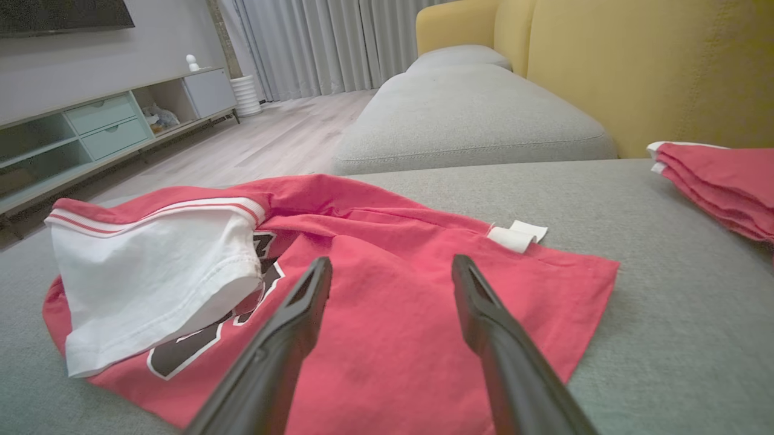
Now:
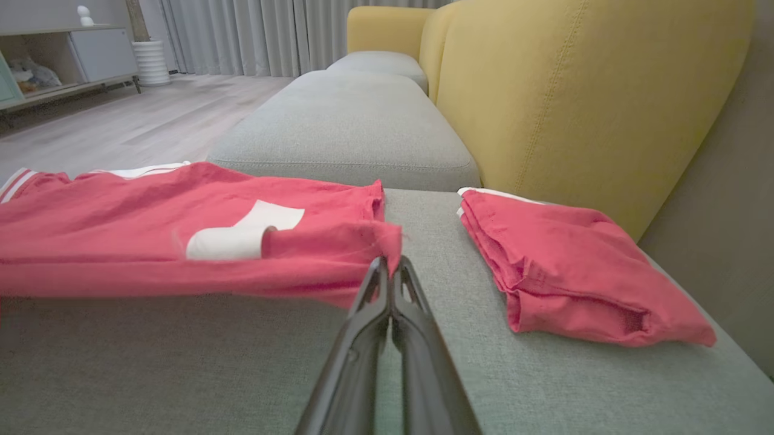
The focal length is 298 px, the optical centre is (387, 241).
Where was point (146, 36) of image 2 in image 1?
[240, 73]
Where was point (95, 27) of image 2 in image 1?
[201, 71]
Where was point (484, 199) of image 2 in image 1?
[688, 150]
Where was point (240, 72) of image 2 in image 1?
[318, 93]
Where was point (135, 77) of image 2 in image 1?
[234, 110]
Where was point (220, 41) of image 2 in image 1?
[299, 67]
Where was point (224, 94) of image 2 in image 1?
[309, 114]
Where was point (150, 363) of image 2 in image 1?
hidden
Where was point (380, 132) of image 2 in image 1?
[497, 113]
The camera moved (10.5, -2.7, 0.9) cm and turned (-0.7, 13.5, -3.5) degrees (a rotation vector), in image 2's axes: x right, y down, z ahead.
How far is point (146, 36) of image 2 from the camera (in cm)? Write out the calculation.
Same point in image 1: (240, 73)
Lens distortion: too large to triangulate
Depth ~ 250.2 cm
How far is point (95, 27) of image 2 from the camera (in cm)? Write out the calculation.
Same point in image 1: (201, 71)
Lens distortion: too large to triangulate
Depth ~ 191.9 cm
